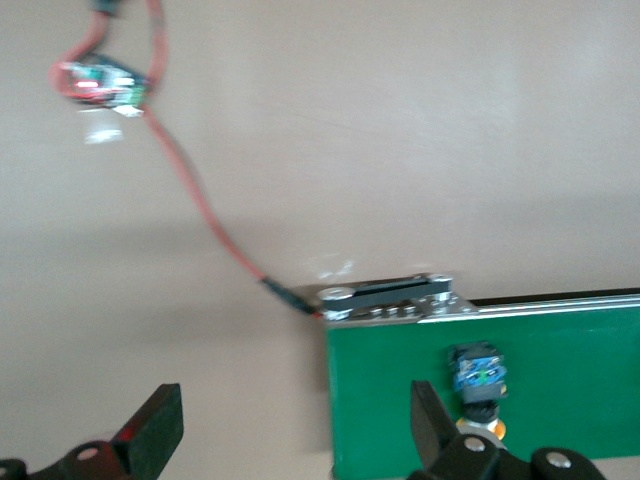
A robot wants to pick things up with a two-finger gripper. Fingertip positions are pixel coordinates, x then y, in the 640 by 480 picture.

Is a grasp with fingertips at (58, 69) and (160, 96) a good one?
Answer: Yes

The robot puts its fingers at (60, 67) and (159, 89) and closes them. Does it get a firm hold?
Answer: Yes

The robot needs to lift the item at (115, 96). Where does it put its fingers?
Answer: [[105, 129], [120, 37]]

